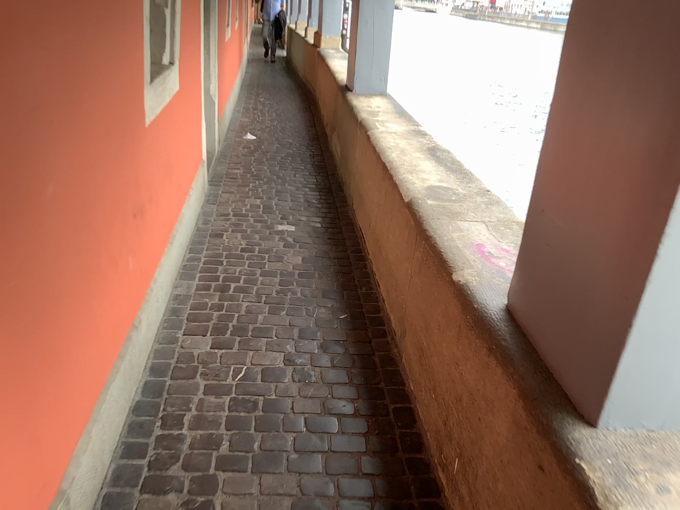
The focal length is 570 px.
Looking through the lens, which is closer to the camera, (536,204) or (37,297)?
(37,297)

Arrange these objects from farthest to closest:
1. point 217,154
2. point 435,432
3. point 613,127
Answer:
1. point 217,154
2. point 435,432
3. point 613,127

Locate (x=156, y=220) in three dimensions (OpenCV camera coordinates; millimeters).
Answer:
(-715, -140, 2275)

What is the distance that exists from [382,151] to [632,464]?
7.37ft

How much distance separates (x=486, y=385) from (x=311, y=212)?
2614 mm

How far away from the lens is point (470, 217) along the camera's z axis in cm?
215

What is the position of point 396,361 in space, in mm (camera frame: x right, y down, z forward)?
(249, 430, 2293)

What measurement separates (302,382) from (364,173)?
5.61 feet

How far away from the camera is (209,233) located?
3367 mm

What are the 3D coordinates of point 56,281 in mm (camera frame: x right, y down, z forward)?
(-605, 57, 1227)

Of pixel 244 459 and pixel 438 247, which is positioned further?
pixel 438 247

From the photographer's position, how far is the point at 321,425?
1908 millimetres

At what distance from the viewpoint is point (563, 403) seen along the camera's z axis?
1.17 metres

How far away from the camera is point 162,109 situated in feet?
7.80

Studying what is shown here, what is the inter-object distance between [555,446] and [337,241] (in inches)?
96.3

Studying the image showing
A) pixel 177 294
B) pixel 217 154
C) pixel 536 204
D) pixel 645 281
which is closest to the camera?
pixel 645 281

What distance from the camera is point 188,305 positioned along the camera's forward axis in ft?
8.43

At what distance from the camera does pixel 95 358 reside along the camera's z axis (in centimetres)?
153

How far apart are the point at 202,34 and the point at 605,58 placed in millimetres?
2827

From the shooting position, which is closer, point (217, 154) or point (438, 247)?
point (438, 247)

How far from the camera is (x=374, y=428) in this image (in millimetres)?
1924

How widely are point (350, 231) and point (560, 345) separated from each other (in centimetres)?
244

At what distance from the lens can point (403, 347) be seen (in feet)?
7.38
